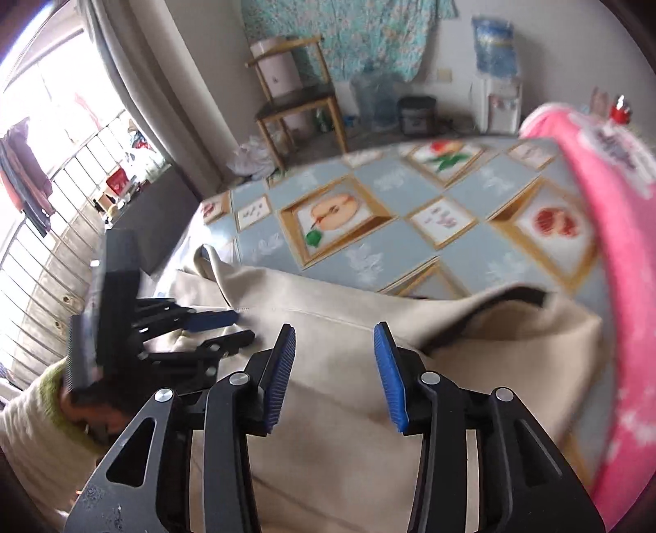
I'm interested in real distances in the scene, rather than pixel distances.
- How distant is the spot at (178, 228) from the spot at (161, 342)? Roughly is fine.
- 127 centimeters
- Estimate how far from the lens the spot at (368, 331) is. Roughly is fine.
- 19 centimeters
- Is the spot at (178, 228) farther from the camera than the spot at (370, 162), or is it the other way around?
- The spot at (178, 228)
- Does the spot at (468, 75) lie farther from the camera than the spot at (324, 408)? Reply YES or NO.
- YES
